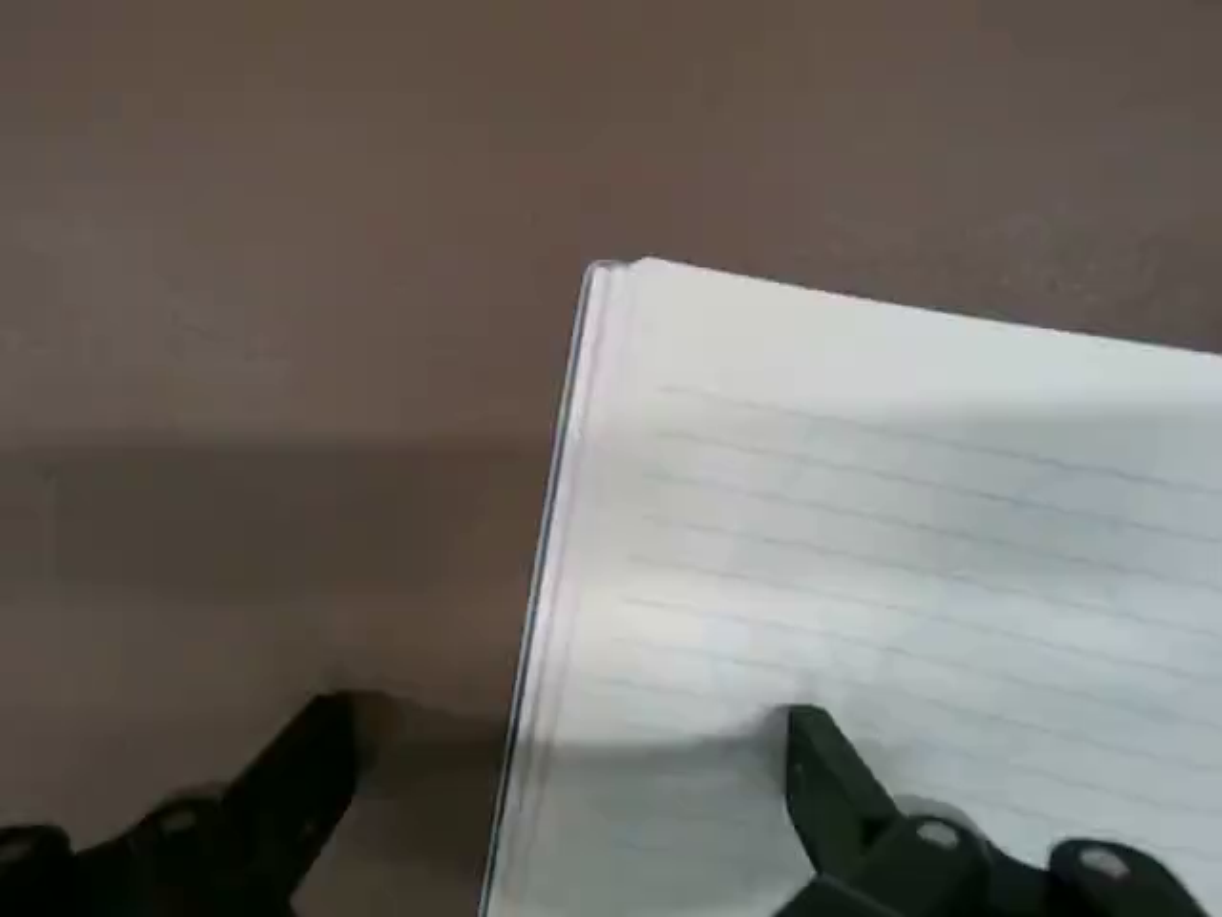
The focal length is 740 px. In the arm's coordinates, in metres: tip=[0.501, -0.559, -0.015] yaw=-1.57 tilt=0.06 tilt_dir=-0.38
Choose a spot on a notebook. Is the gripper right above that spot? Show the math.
Notebook: pixel (936, 526)
Spot straight below the gripper: (575, 709)
Offset right in the picture ≈ 0.067 m
Offset up in the picture ≈ 0.041 m
Picture right, in the arm's axes = (cos(yaw), sin(yaw)) = (cos(-1.57), sin(-1.57)) = (0.001, -1.000)
Picture up, in the arm's axes = (-sin(yaw), cos(yaw)) = (1.000, 0.001)
Move = offset right * picture right + offset up * picture up = 0.067 * (0.001, -1.000) + 0.041 * (1.000, 0.001) = (0.041, -0.067) m
Goal = tip + move = (0.501, -0.559) + (0.041, -0.067) = (0.542, -0.626) m
Length of the move = sqrt(0.041^2 + (-0.067)^2) = 0.079 m
Lined up (within 0.02 m)? 0.079 >= 0.02, so no
